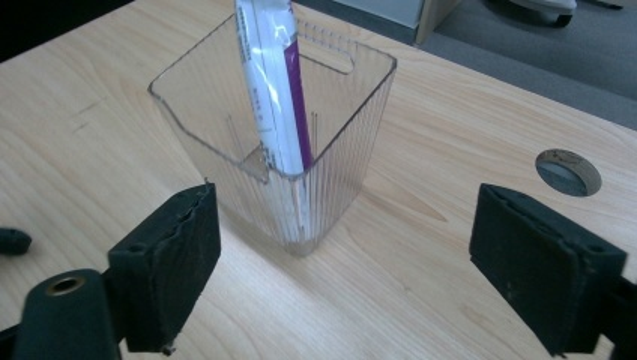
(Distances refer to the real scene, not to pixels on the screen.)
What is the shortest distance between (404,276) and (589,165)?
0.646 feet

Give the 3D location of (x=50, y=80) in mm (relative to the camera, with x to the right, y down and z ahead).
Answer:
(-290, -108, 351)

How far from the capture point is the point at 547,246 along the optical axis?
0.221ft

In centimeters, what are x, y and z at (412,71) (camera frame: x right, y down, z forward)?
(10.2, -11.7, 35.2)

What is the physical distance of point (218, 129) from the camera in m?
0.237

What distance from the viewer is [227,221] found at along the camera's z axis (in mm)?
248

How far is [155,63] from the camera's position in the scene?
0.366 m

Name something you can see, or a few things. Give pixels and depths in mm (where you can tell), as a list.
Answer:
- tube [272,96]: 193 mm
- container [331,141]

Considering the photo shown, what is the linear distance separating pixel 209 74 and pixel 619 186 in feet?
1.068

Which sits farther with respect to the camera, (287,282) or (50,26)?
(50,26)

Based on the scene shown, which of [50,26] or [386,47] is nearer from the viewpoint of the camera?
[386,47]

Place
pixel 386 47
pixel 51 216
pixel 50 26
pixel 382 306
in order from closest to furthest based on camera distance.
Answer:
pixel 382 306 < pixel 51 216 < pixel 386 47 < pixel 50 26

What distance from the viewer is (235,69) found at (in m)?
0.222

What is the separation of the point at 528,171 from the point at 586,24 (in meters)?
1.742

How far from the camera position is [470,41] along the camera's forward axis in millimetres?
1422

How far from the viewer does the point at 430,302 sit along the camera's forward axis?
8.35 inches

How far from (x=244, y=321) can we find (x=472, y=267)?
0.517 feet

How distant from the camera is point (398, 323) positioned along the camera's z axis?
205mm
